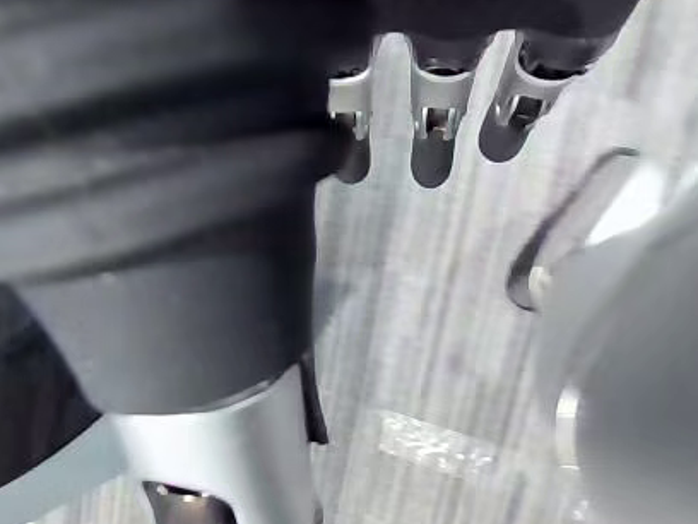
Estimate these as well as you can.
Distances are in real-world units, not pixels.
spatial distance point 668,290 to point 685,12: 49.4 cm
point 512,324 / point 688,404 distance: 47.7 cm
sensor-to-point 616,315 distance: 17.1 cm
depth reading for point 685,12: 50.6 cm
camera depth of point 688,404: 11.1 cm
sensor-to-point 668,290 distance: 13.8 cm
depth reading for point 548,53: 11.6 cm
